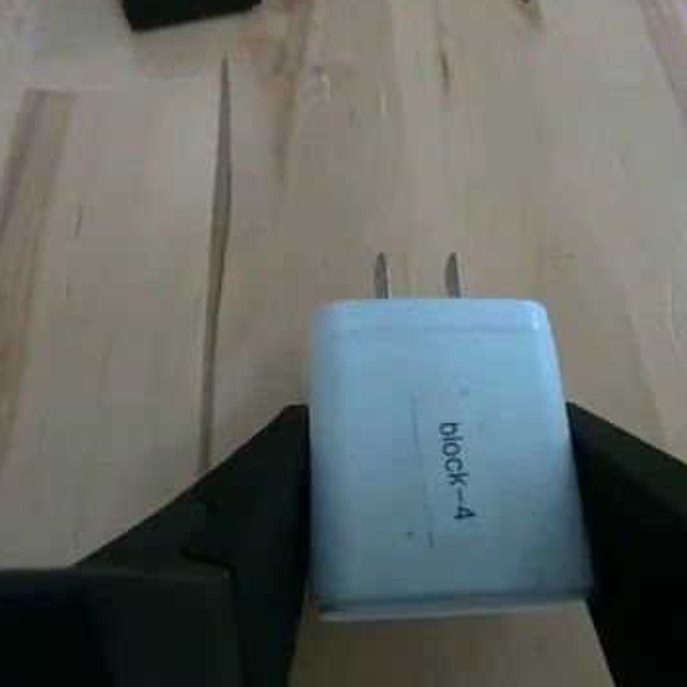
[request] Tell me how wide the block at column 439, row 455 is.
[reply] Around 1.4 inches, I'd say.
